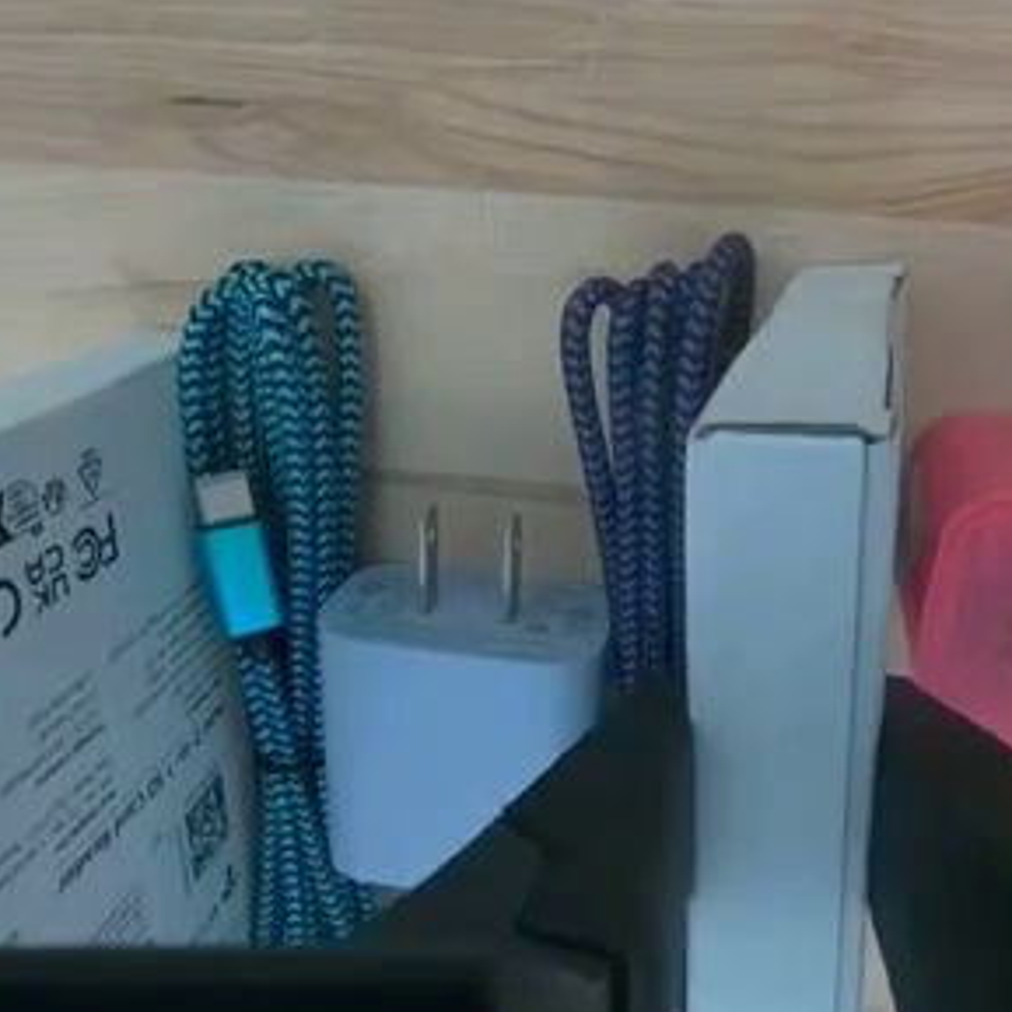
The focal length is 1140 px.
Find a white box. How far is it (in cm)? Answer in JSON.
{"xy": [796, 432], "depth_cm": 8.5}
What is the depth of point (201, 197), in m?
0.169
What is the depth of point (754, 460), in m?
0.086
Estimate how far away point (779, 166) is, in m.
0.158
